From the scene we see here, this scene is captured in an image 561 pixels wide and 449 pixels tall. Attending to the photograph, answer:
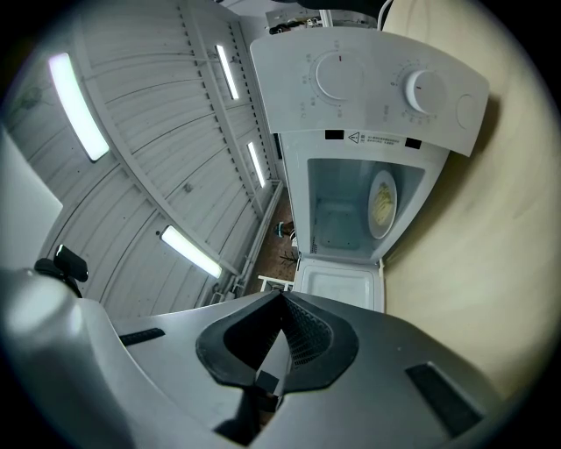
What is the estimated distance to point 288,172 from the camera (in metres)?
0.196

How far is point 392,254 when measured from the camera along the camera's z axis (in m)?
0.306

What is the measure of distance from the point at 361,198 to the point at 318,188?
6.75 inches

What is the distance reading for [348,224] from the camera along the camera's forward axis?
17.48 inches

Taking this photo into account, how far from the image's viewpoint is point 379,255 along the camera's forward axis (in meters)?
0.325

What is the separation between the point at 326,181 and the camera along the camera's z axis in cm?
46.4

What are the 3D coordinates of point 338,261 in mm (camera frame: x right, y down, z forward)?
(181, 121, 394)

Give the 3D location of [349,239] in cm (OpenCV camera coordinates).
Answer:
(22.6, 5.4, 41.3)

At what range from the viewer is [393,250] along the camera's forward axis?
1.000ft

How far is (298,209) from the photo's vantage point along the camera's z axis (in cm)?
25.0

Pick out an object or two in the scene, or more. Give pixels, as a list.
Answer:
- plate [384, 202]

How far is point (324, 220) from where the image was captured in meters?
0.466
